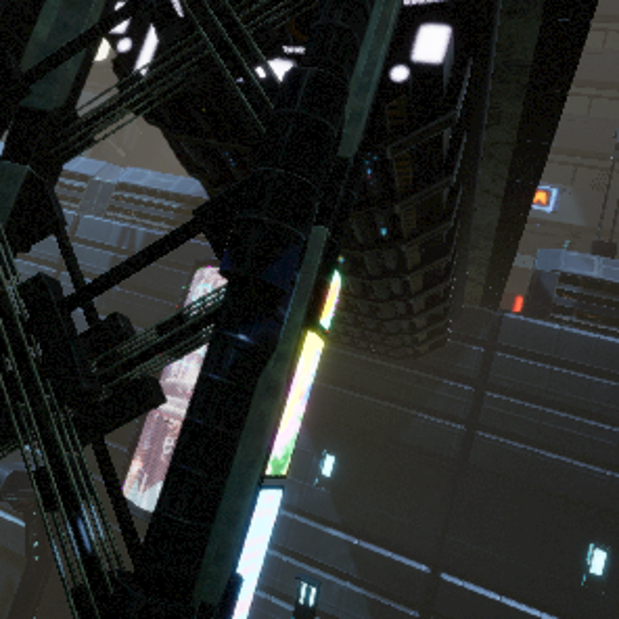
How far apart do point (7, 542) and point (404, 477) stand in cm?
1059

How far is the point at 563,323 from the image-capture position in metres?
17.1

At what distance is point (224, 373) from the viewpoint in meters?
3.65

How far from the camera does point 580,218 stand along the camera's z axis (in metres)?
26.9

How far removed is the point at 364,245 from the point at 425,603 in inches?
418

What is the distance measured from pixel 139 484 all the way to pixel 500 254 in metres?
10.5

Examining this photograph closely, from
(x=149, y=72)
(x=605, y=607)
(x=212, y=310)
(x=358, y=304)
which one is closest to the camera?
(x=212, y=310)

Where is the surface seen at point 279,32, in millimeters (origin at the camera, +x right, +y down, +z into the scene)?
(-288, -2455, 5766)

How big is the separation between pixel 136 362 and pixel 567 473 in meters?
13.2

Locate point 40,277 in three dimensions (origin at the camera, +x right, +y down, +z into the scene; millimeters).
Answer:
(-1691, -205, 3959)

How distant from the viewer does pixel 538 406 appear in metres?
16.4

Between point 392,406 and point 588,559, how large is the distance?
4.82 meters

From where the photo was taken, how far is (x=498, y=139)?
920 cm

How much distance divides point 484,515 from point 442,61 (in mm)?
12826

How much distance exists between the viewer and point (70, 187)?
20.7 meters

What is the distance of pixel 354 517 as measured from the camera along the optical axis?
54.4 ft

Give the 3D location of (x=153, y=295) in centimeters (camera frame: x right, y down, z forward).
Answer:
(-453, -42, 1871)

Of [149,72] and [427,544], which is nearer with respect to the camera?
[149,72]

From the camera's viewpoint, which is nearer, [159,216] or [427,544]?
[427,544]

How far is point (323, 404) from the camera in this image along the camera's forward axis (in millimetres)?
17073

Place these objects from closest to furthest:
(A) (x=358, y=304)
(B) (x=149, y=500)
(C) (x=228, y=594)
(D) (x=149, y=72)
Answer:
1. (C) (x=228, y=594)
2. (D) (x=149, y=72)
3. (A) (x=358, y=304)
4. (B) (x=149, y=500)

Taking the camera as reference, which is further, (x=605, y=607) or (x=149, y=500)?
(x=149, y=500)

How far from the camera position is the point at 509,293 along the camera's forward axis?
29.4 m
